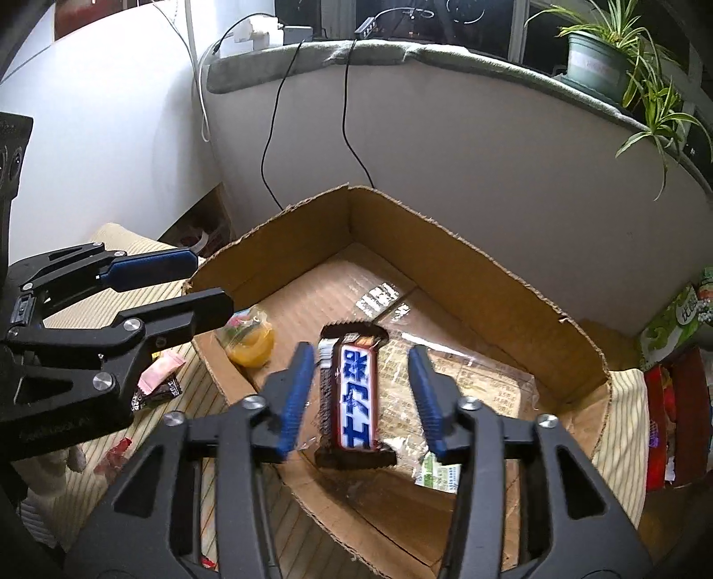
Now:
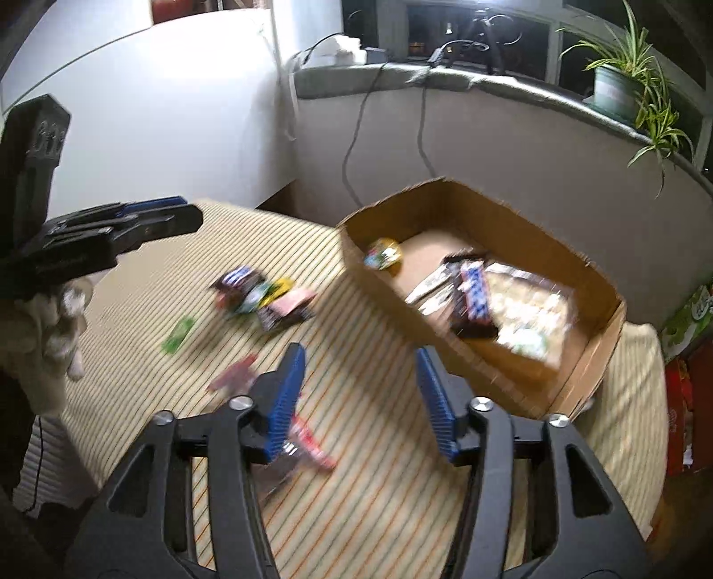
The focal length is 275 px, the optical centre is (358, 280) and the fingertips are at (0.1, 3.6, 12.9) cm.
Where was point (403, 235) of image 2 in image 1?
[289, 274]
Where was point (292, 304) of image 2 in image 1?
[156, 380]
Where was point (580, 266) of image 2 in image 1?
[552, 319]
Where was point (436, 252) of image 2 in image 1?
[329, 302]
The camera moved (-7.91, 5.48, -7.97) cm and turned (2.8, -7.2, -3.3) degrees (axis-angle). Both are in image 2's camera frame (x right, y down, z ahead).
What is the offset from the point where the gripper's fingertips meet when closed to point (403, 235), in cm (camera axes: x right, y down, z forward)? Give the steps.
Match in image 1: (289, 274)
Lens distortion: small
Corrected for the turn = (289, 274) rotated by (-2.8, 7.2, 3.3) degrees = (325, 285)
Disparity in x = 325 - 403 = -78 px
Pixels from centre = 325 - 358 = -33 px
Depth = (focal length * move right - pixels from centre * move ahead) / disparity = (275 * (-7.91) - (-33) * (-7.97)) / (-78) = (-2175.25 - 263.01) / (-78) = -2438.26 / (-78) = 31.3 cm
Right of the camera = (x - centre x) * depth / focal length = (403 - 358) * 31.3 / 275 = 5.1 cm
Down from the camera = (y - centre y) * depth / focal length = (235 - 280) * 31.3 / 275 = -5.1 cm
From the fingertips = (right, down, depth) - fingertips = (5.1, -5.1, 31.3) - (0.1, 3.6, 12.9) = (5.0, -8.7, 18.4) cm
Between the fingers? no
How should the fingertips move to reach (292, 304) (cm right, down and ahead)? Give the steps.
Match in image 1: (156, 380)
Lens distortion: too large to triangulate
Depth: about 25.6 cm
Right of the camera: about -6.3 cm
Down from the camera: about 2.2 cm
From the fingertips = (right, down, depth) - fingertips = (-6.3, 2.2, 25.6) - (0.1, 3.6, 12.9) = (-6.4, -1.4, 12.7) cm
Between the fingers? no
